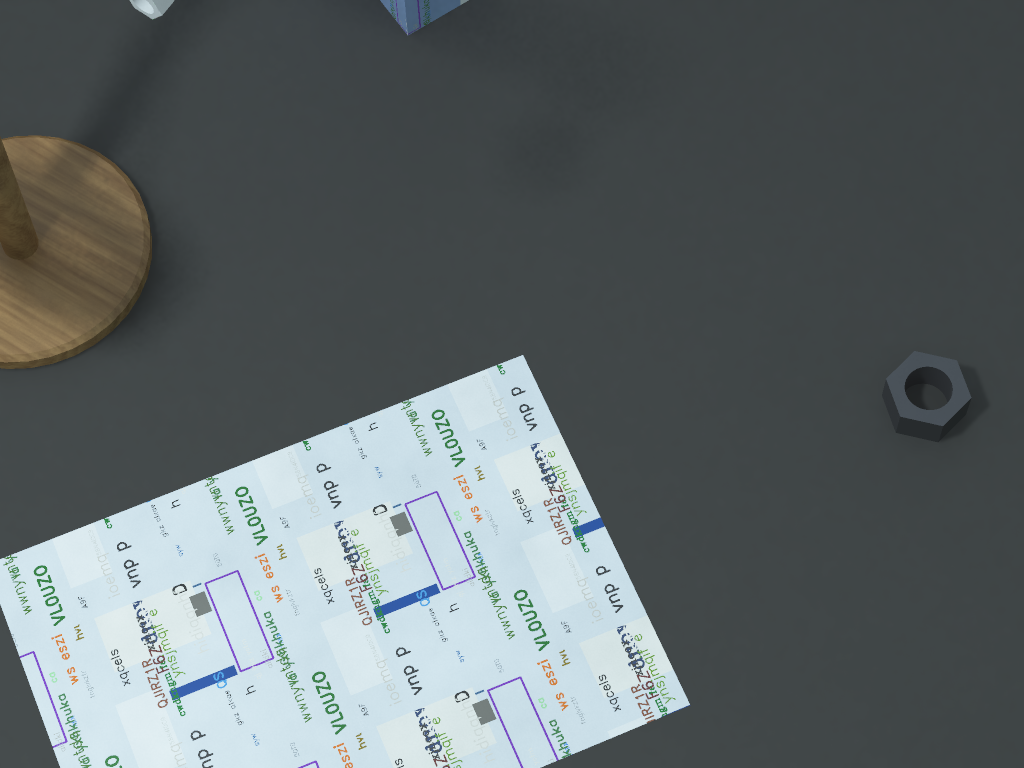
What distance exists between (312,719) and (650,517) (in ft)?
0.66

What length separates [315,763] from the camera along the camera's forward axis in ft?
4.33

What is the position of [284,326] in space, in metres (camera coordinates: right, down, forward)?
(-0.120, -0.030, 1.422)

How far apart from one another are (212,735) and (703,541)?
265mm

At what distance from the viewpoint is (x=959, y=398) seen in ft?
4.51

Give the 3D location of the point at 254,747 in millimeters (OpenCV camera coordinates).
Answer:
(-127, 179, 1323)

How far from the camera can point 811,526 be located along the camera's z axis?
4.489 feet

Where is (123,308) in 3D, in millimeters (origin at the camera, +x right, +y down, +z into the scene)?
(-205, -40, 1416)

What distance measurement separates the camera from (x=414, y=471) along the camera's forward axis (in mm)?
1385

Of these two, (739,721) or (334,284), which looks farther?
(334,284)

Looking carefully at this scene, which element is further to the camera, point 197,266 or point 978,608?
point 197,266

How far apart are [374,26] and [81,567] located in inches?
13.89

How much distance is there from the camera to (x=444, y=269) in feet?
4.71

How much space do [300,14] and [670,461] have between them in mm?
340

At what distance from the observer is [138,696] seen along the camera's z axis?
1335 mm

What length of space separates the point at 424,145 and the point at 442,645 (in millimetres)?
289

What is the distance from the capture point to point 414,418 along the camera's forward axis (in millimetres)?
1398

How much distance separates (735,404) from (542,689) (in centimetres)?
18.5

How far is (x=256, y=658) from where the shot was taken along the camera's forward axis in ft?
4.41

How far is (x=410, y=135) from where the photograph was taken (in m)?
1.47
